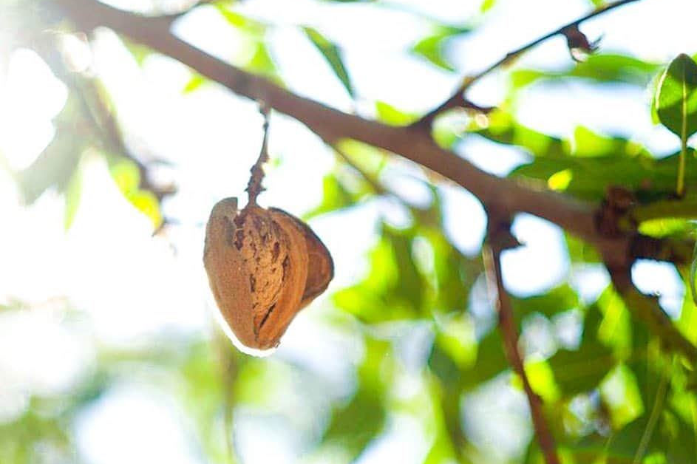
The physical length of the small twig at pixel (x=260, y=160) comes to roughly 27 mm.
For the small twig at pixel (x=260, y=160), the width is 3 mm.
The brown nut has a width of 32 mm.
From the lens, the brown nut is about 419 mm away.
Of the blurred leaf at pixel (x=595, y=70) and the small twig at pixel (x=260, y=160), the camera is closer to the small twig.
